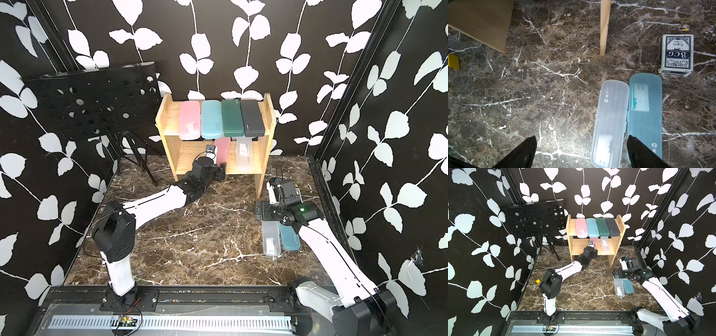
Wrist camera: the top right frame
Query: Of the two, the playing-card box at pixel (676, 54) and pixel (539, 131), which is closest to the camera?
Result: The playing-card box at pixel (676, 54).
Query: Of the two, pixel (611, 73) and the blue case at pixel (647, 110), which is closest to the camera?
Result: The blue case at pixel (647, 110).
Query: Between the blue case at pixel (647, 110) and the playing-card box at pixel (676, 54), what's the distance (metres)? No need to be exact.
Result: Approx. 0.15 metres.
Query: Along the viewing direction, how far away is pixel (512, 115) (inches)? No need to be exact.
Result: Approx. 13 inches.
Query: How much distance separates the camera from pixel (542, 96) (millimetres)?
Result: Approx. 313 millimetres.
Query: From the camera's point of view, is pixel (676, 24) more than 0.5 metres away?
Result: No.
